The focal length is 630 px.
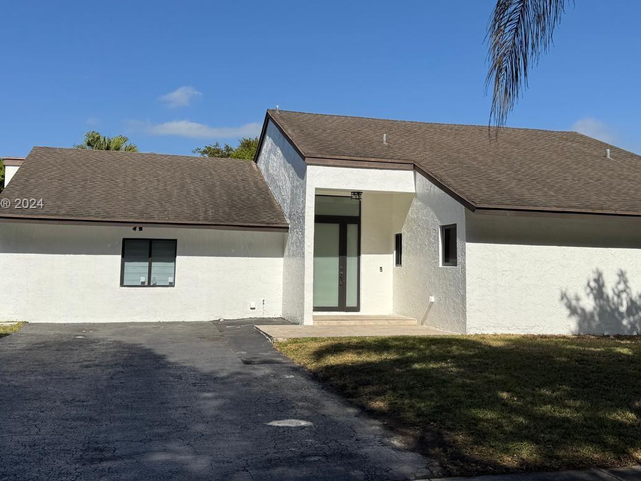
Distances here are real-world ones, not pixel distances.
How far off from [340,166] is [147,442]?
9636 millimetres

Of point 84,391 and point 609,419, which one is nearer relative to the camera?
point 609,419

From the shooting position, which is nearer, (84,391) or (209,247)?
(84,391)

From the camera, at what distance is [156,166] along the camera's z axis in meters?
19.5

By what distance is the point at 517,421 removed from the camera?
20.9ft

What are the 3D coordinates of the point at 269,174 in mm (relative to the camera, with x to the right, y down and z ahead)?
(-1547, -2026, 19136)

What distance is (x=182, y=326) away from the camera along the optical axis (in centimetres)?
1541

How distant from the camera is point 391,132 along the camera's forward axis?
59.4 feet

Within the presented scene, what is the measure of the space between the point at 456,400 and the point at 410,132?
12329 millimetres

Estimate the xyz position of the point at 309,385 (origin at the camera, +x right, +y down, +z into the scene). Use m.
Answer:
(-0.14, 1.97, 8.70)

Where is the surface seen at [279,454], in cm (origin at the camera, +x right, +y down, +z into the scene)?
(-35, 186, 558)

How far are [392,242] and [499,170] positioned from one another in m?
3.43

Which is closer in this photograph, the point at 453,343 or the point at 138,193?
the point at 453,343

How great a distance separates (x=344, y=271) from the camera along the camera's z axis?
16.6 meters

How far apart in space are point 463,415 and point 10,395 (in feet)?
17.8

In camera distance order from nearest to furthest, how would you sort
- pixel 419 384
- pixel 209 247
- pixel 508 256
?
pixel 419 384 < pixel 508 256 < pixel 209 247

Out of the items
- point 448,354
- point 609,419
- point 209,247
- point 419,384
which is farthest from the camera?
point 209,247

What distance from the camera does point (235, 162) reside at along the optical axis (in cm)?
2106

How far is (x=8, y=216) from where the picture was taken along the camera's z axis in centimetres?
1473

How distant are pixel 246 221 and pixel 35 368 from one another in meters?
7.34

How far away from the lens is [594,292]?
13714mm

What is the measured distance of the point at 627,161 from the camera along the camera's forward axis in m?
17.9

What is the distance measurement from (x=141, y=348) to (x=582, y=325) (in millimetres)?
9213
